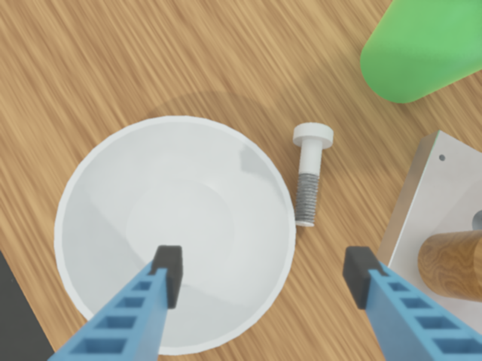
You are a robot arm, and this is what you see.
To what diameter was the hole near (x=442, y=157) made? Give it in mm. approximately 4 mm
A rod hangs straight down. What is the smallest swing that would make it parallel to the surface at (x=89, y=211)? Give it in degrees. approximately 35 deg
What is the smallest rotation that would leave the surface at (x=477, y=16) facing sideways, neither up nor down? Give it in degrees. approximately 6 deg
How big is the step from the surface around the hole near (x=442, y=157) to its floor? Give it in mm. approximately 4 mm
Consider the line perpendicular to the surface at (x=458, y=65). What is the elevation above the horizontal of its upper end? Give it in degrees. approximately 6 deg
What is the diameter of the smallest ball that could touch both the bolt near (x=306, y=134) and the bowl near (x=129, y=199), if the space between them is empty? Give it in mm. approximately 14 mm
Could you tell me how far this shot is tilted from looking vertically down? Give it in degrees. approximately 15 deg
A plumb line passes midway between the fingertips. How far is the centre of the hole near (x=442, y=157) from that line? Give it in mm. approximately 139 mm
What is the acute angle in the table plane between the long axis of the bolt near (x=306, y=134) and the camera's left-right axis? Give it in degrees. approximately 81 deg
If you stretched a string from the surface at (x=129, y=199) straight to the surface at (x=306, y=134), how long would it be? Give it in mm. approximately 103 mm
